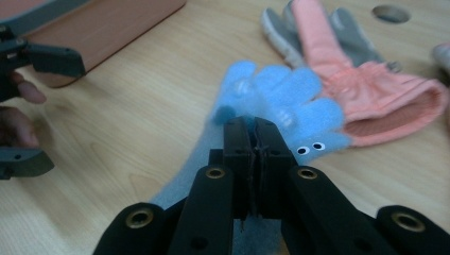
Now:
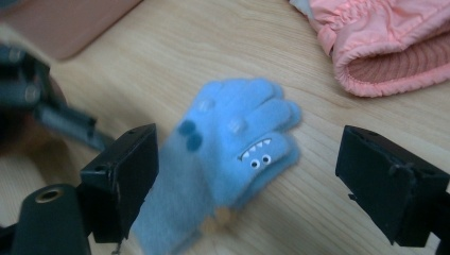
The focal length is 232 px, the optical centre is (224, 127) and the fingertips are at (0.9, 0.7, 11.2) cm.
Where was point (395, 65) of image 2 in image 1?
[375, 125]
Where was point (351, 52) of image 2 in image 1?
[352, 116]
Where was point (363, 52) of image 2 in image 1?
[360, 117]
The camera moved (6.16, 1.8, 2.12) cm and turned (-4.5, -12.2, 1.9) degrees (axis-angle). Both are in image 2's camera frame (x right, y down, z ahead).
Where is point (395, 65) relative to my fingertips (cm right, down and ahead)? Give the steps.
Match in image 1: (375, 125)
Lens distortion: small
With the camera's turn undone = (375, 125) rotated by (4.5, 12.2, -1.9) degrees = (459, 98)
Parallax in x = 459 - 395 = 64 px
Pixels from centre = 459 - 224 = 235 px
Depth = (focal length * move right - pixels from centre * move ahead) / parallax = (232 * 6.16 - 235 * 2.12) / 64 = (1429.12 - 498.2) / 64 = 930.92 / 64 = 14.5 cm
Right of the camera = (x - centre x) * depth / focal length = (395 - 224) * 14.5 / 232 = 10.7 cm
Down from the camera = (y - centre y) * depth / focal length = (65 - 127) * 14.5 / 232 = -3.9 cm
Offset = (right, down, depth) - fingertips = (10.7, -3.9, 14.5) - (0.9, 0.7, 11.2) = (9.8, -4.6, 3.3) cm
Is that point where the fingertips would close? no
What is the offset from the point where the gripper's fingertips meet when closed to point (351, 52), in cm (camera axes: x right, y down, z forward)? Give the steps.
Match in image 1: (352, 116)
Lens distortion: small
With the camera's turn undone = (352, 116) rotated by (4.5, 12.2, -1.9) degrees = (427, 88)
Parallax in x = 427 - 351 = 76 px
Pixels from centre = 427 - 224 = 203 px
Depth = (focal length * move right - pixels from centre * move ahead) / parallax = (232 * 6.16 - 203 * 2.12) / 76 = (1429.12 - 430.36) / 76 = 998.76 / 76 = 13.1 cm
Right of the camera = (x - centre x) * depth / focal length = (351 - 224) * 13.1 / 232 = 7.2 cm
Down from the camera = (y - centre y) * depth / focal length = (52 - 127) * 13.1 / 232 = -4.2 cm
Offset = (right, down, depth) - fingertips = (7.2, -4.2, 13.1) - (0.9, 0.7, 11.2) = (6.3, -4.9, 1.9) cm
Is that point where the fingertips would close? no
